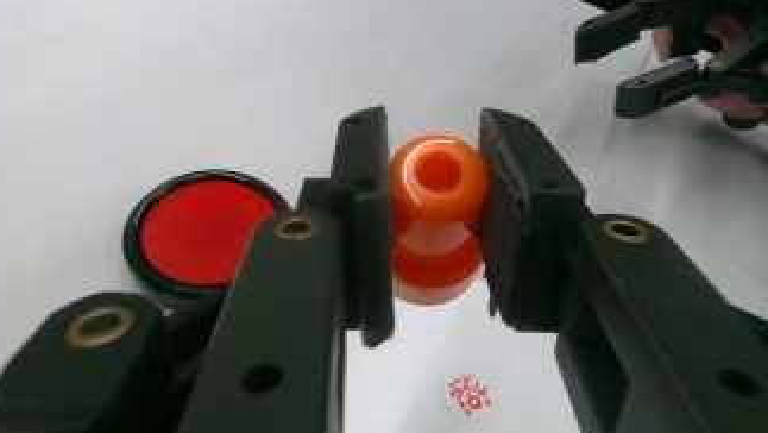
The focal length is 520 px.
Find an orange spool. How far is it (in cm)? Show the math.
Location: (436, 167)
Opposite edges: (439, 136), (439, 300)
Size in the image = 300 − 136 = 164 px
Actual size ≈ 3.4 cm
Distance from the camera = focal length × actual size / size in the image = 520 × 3.4 / 164 = 10.8 cm
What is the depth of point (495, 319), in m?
0.228
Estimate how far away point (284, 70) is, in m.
0.318
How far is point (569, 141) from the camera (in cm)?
32.6
